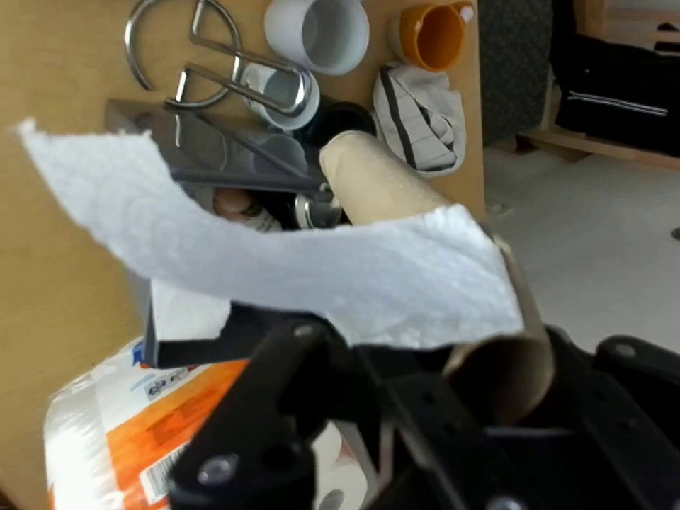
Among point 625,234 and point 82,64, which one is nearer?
point 82,64

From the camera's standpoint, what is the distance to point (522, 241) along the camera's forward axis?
4.535 feet

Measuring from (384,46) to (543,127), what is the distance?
0.89 meters

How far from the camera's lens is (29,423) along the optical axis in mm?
733

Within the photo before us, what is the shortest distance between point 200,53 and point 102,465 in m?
0.50

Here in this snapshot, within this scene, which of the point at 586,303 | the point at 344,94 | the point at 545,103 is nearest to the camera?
the point at 344,94

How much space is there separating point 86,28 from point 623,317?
109.4 centimetres

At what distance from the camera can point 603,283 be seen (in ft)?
3.91

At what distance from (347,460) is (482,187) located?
0.59m

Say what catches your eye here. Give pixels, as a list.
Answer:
- white scrap (314, 269)

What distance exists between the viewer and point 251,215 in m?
0.46

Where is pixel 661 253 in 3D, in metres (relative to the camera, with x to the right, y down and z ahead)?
(0.788, -0.003, 1.227)

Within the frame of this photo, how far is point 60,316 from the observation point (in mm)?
693

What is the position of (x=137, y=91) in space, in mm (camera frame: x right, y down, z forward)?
(-237, -192, 630)

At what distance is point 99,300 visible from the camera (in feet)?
2.33

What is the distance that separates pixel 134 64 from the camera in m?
0.61

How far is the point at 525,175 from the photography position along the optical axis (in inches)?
65.36

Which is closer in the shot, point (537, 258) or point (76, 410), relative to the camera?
point (76, 410)
